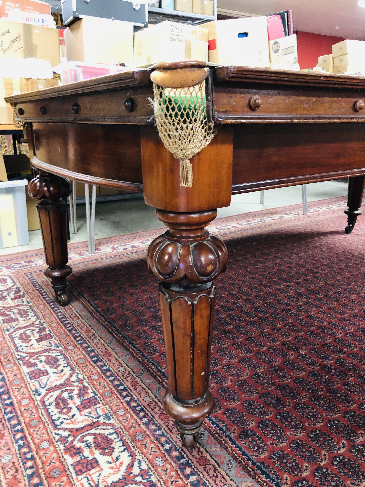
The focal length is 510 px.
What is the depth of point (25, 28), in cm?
293.4
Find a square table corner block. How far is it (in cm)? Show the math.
Position in the image: (203, 174)
Edges: (142, 173), (231, 175)
Size in the image = sqrt((231 - 142)**2 + (175 - 173)**2) = 89 px
Actual size ~ 19.7 cm
Depth = focal length * actual size / size in the image = 510 * 19.7 / 89 = 112.9 cm
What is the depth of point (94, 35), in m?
2.771
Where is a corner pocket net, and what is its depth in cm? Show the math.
Position in the image: (182, 124)
Edges: (177, 88), (191, 186)
Size in the image = sqrt((191 - 177)**2 + (186 - 88)**2) = 99 px
Actual size ~ 20.5 cm
Depth = focal length * actual size / size in the image = 510 * 20.5 / 99 = 105.6 cm
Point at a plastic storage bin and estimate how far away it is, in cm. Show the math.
Position in the image: (86, 70)
Edges: (60, 72), (135, 69)
Size in the image = sqrt((135 - 60)**2 + (72 - 69)**2) = 75 px
Actual size ~ 32.4 cm
Depth = focal length * actual size / size in the image = 510 * 32.4 / 75 = 220.3 cm
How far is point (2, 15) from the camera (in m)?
2.973
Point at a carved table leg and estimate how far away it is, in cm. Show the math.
Position in the image: (188, 313)
Edges: (186, 214), (190, 445)
Size in the image = sqrt((190 - 186)**2 + (445 - 214)**2) = 231 px
Actual size ~ 54.9 cm
Depth = focal length * actual size / size in the image = 510 * 54.9 / 231 = 121.2 cm
